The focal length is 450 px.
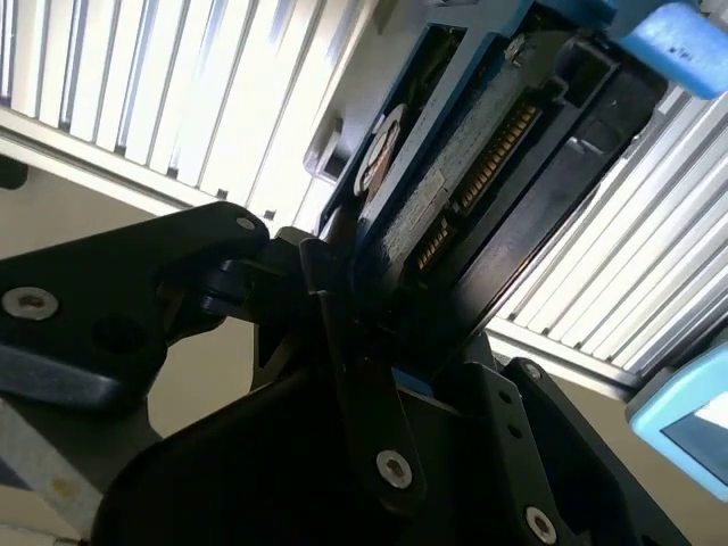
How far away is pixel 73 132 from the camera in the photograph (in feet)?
1.082

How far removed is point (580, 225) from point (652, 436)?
23.9cm

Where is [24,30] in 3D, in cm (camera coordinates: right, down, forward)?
(-22.6, -16.4, 29.7)

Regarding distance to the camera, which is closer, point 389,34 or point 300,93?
point 389,34

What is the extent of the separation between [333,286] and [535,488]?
0.188 feet

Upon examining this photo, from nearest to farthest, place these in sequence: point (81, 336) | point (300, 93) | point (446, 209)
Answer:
point (81, 336) → point (446, 209) → point (300, 93)

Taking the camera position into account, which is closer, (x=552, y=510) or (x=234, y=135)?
(x=552, y=510)

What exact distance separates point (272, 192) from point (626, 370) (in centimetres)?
38.7

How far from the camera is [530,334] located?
0.429 meters

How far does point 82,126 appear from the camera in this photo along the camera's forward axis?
32.8 cm

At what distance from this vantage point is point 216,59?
1.005ft

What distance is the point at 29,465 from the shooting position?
57 mm

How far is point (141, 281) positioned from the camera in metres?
0.075

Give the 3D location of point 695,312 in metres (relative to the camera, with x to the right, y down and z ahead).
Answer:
(0.310, 0.033, 0.417)

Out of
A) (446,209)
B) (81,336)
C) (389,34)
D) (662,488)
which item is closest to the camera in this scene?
(81,336)

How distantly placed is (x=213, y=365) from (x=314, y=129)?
133.3cm

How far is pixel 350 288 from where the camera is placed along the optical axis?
0.373 ft

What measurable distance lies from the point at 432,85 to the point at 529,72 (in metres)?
0.058

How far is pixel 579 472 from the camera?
0.302 ft

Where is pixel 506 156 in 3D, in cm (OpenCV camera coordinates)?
(2.9, -2.4, 9.0)

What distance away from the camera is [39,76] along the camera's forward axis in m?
0.311
